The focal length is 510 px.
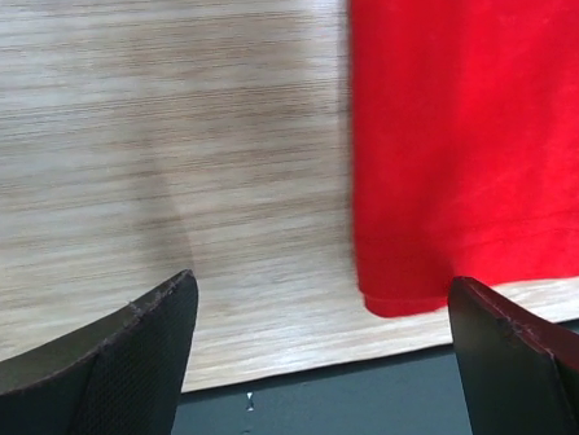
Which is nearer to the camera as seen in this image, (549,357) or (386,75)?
(549,357)

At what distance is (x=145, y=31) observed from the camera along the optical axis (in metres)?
0.126

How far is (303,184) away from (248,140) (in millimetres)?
20

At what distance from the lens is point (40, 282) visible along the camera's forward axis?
151 millimetres

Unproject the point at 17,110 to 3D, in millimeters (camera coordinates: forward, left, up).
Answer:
(131, 66, 26)

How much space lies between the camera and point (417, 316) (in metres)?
0.174

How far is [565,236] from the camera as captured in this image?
6.54 inches

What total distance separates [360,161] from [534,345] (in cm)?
7.4

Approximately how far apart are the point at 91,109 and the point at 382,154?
78mm

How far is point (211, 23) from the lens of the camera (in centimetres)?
12.7

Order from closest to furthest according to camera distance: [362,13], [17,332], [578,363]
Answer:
[578,363] < [362,13] < [17,332]

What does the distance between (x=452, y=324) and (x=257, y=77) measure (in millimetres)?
87

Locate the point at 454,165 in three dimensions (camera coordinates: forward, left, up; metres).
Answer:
(0.150, -0.050, 0.016)

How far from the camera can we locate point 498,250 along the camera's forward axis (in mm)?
165

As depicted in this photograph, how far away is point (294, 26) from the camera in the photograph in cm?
13.0

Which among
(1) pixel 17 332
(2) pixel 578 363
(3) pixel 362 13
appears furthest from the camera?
(1) pixel 17 332

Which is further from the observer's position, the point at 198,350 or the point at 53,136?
the point at 198,350

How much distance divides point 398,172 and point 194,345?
0.278ft

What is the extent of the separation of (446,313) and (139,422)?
0.366 feet

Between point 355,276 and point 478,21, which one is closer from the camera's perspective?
point 478,21

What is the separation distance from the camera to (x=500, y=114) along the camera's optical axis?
5.72 inches

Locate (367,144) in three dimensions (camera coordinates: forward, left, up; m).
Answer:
(0.144, -0.022, 0.021)

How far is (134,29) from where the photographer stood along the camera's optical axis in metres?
0.126
